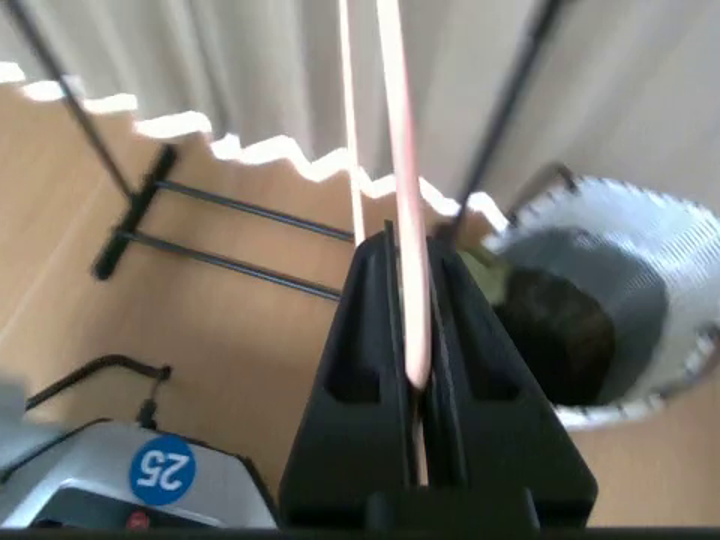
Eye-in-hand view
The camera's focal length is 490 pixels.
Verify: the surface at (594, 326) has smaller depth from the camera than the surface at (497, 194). Yep
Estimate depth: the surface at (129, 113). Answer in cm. Approximately 123.0 centimetres.
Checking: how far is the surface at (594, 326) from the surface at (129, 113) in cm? Looks like 119.8 centimetres.
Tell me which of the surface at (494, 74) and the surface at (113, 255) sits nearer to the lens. The surface at (494, 74), by the look of it.
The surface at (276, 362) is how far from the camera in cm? Somewhere near 103.9 centimetres.
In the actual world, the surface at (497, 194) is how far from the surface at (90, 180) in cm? Looks like 98.3 centimetres.
